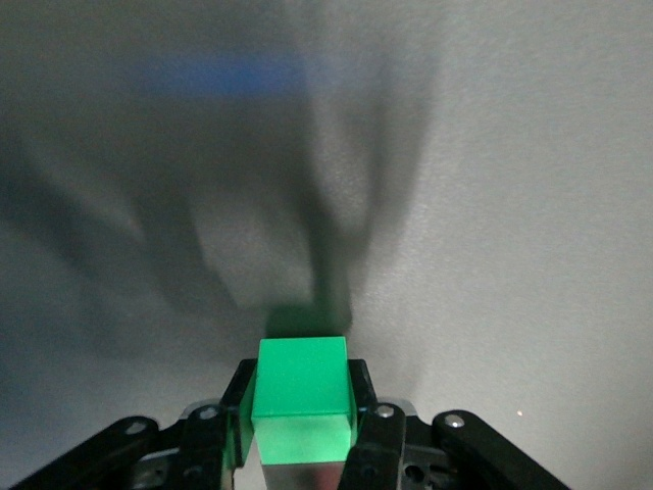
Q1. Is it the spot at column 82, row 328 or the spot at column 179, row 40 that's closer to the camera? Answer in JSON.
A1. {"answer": "spot at column 179, row 40"}

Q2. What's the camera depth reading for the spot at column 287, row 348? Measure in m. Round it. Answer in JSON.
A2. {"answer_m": 0.15}

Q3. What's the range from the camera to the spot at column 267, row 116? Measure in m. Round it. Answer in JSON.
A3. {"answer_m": 0.11}

